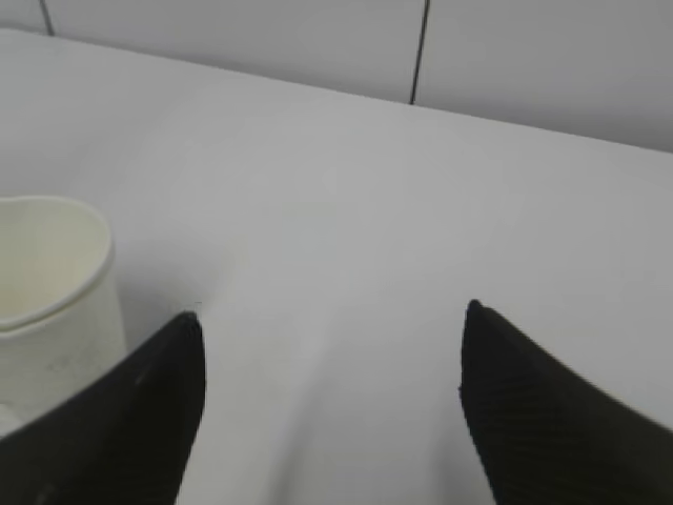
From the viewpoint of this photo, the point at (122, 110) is 46.2 centimeters away.
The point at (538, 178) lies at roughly 41.6 centimeters from the camera.
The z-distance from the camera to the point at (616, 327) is 30.0 centimeters.
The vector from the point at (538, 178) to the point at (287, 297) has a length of 23.6 centimeters.
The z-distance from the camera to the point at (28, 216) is 21.7 centimeters.
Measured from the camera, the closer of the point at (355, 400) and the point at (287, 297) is the point at (355, 400).
